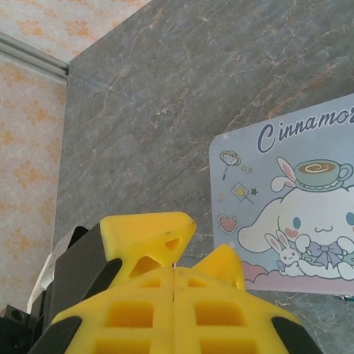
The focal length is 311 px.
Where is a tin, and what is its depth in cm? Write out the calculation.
Pixel: (331, 216)
Endpoints: (317, 105), (317, 292)
Apparent size = 292 − 105 = 187 px
Actual size ≈ 12.8 cm
Distance = focal length × actual size / apparent size = 311 × 12.8 / 187 = 21.3 cm
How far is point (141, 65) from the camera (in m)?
0.506
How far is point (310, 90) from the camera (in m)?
0.307
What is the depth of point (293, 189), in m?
0.223
